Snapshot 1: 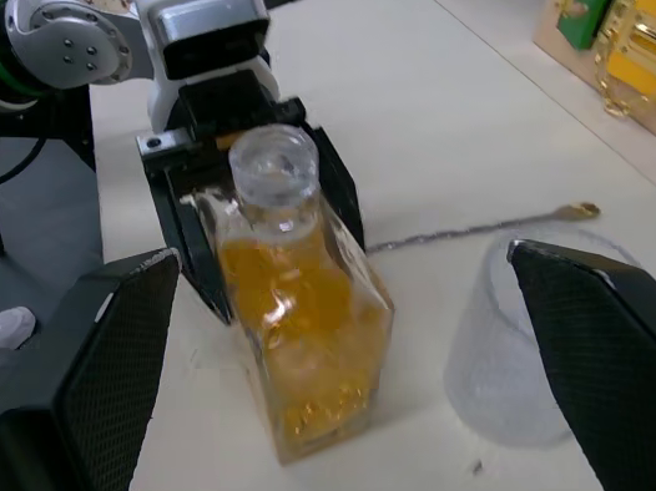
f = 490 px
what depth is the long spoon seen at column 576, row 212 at 35.1 cm
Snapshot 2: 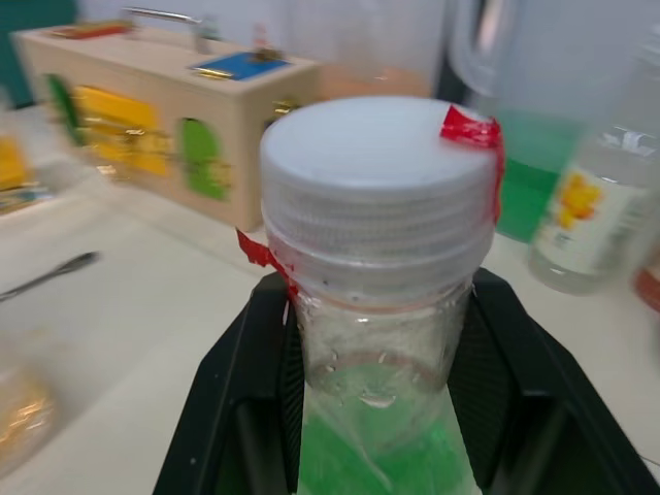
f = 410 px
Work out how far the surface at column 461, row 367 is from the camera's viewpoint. 7.4 cm
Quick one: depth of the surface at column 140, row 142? 38.0 cm
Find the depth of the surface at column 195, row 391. 6.0 cm
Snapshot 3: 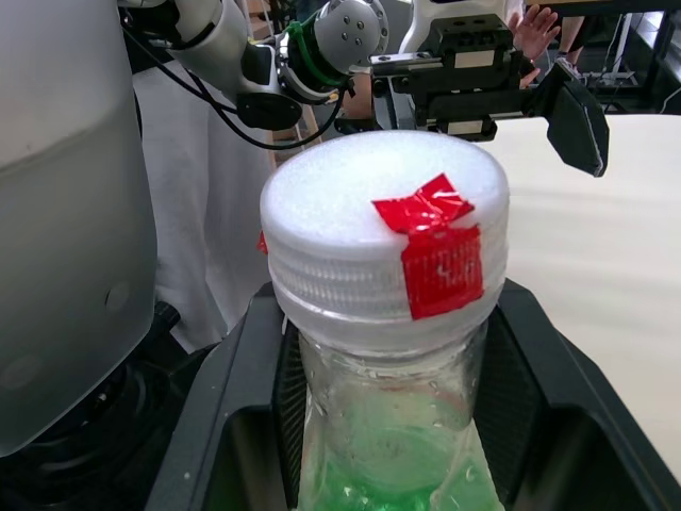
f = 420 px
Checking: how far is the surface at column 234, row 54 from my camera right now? 36.4 cm
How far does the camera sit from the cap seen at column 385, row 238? 5.4 cm
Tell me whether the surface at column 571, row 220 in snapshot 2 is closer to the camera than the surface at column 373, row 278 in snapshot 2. No
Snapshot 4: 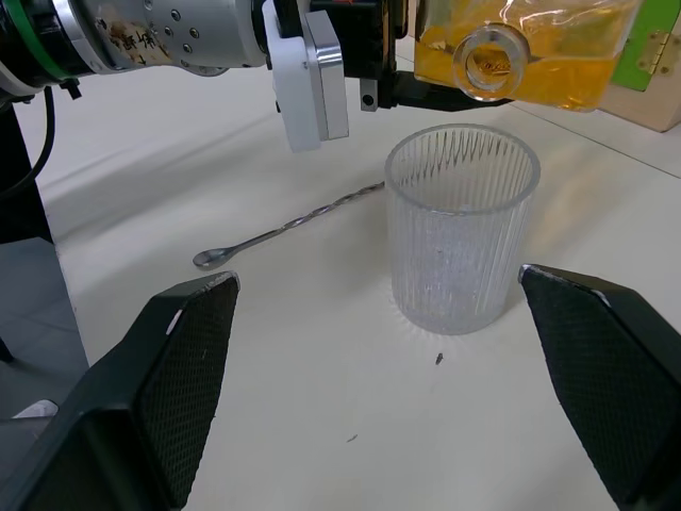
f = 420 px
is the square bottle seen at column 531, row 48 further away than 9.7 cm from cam Yes
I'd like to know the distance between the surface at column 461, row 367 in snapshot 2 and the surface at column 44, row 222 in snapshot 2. 43.4 cm
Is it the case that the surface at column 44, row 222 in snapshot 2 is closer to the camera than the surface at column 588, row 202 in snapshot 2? No
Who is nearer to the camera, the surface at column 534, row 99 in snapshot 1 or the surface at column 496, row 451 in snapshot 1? The surface at column 496, row 451 in snapshot 1
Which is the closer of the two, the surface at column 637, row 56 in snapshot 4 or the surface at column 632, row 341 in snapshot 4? The surface at column 632, row 341 in snapshot 4
